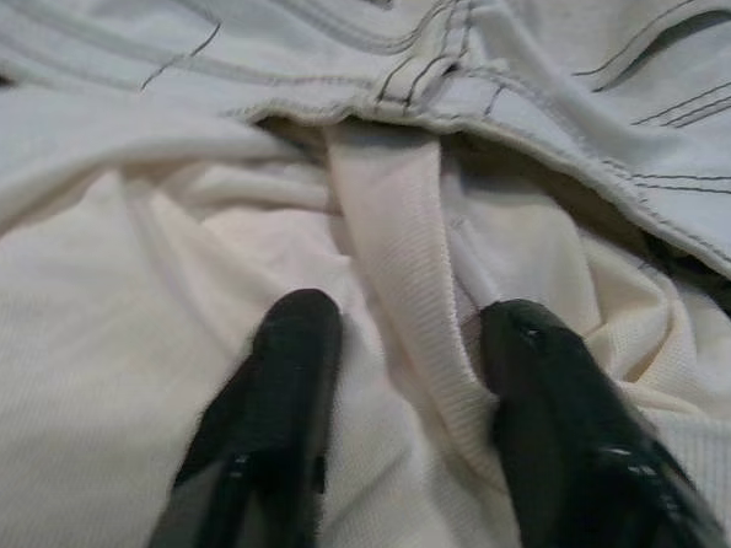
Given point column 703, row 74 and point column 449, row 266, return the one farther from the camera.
point column 703, row 74

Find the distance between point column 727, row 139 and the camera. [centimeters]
approximately 14.4 cm

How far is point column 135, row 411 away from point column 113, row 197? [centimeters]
approximately 5.0 cm

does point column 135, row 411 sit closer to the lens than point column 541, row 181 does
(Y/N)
Y

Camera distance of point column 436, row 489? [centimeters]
approximately 8.8 cm

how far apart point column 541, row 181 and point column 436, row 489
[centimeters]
approximately 7.5 cm

